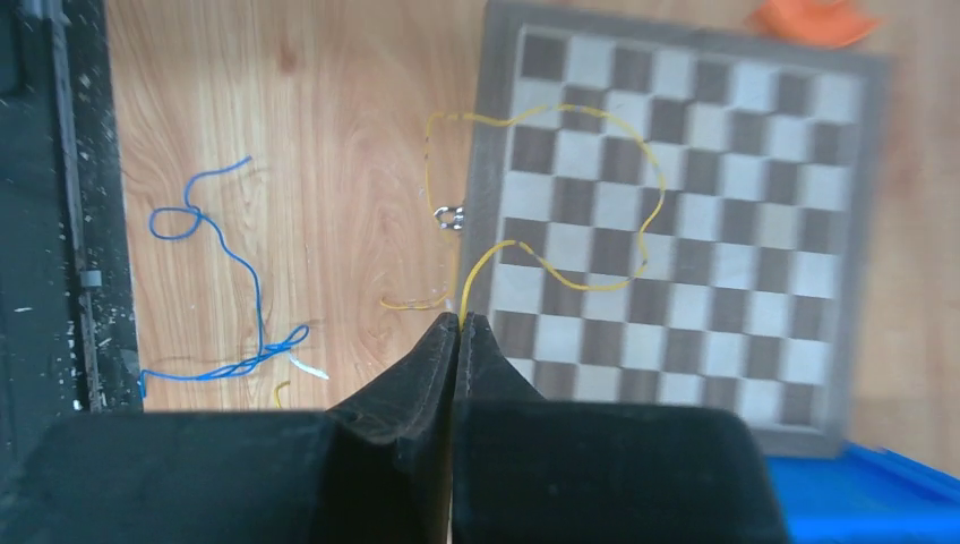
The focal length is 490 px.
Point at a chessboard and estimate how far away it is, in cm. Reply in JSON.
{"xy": [725, 333], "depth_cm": 33.3}
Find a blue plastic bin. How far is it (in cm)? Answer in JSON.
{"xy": [862, 498], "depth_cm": 28.1}
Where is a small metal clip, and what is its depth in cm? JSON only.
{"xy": [454, 223], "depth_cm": 34.0}
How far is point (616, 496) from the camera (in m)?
0.030
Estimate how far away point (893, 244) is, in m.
0.370
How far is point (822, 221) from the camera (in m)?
0.339
